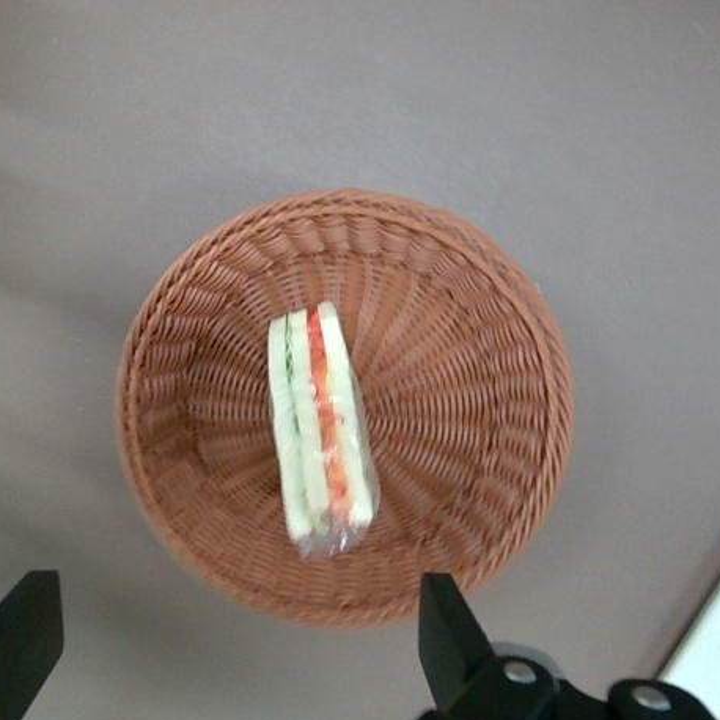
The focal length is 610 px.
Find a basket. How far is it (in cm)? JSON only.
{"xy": [451, 334], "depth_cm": 41.6}
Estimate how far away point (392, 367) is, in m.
0.420
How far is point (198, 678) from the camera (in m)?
0.509
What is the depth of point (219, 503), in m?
0.450
